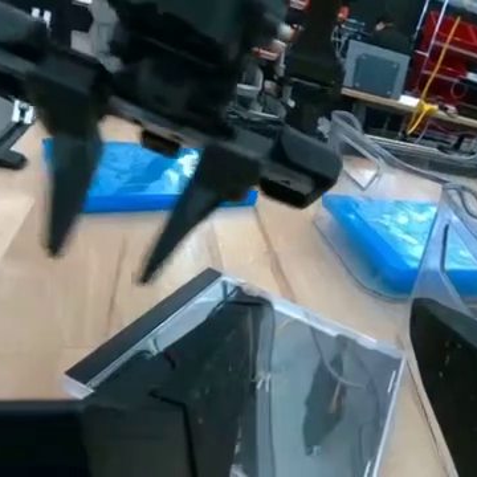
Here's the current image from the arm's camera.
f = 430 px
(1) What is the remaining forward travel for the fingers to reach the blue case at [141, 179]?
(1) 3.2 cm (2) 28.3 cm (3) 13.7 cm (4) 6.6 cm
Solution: 2
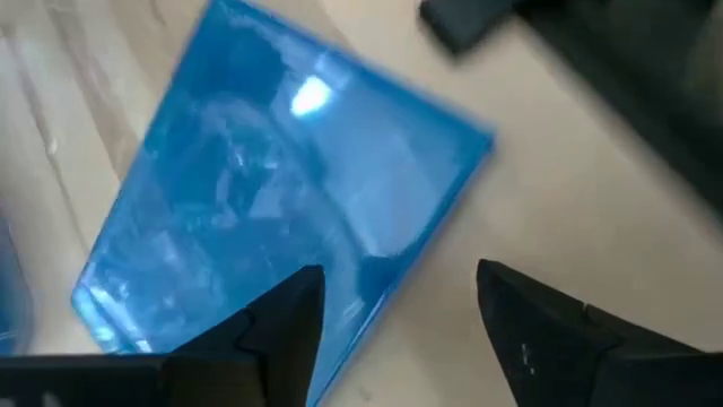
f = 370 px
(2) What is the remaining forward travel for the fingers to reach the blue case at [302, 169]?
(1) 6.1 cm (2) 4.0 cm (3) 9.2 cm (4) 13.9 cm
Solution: 2
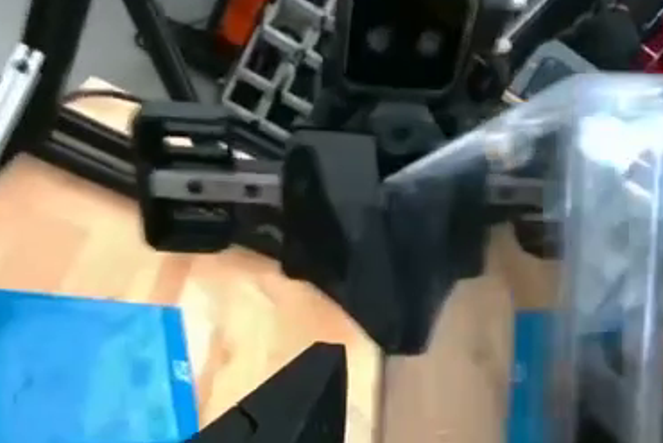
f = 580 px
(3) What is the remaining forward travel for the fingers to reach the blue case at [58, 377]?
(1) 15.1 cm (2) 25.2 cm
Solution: 2
